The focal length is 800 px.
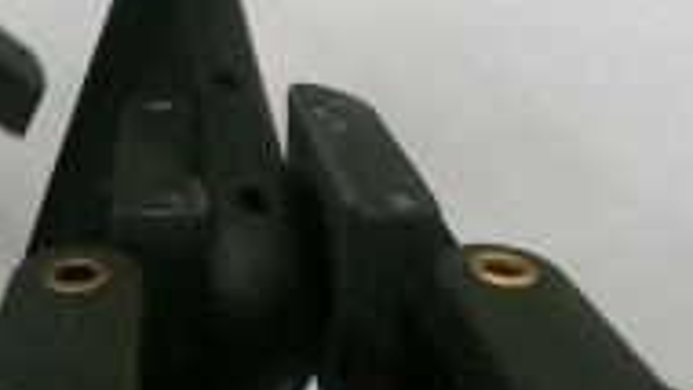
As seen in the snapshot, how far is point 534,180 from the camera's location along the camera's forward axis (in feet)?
0.931

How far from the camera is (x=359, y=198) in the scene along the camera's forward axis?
0.081m

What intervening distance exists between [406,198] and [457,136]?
0.717ft

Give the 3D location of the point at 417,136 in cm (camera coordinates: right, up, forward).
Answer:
(2.4, 2.1, 29.9)

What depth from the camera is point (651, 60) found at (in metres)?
0.306

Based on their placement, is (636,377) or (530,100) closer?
(636,377)

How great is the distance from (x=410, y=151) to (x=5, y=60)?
0.152 metres

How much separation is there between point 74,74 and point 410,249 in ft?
0.952

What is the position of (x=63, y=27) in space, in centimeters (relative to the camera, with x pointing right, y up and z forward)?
(-13.2, 7.9, 35.2)

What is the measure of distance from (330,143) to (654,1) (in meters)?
0.265

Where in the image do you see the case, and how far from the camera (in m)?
(187, 209), 0.077 m

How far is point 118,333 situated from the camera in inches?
2.47

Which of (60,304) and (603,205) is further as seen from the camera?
(603,205)

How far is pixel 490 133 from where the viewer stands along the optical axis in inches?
11.65

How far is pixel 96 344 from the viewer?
2.40 inches

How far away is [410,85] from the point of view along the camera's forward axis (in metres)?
0.311

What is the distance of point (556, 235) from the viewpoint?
272 millimetres
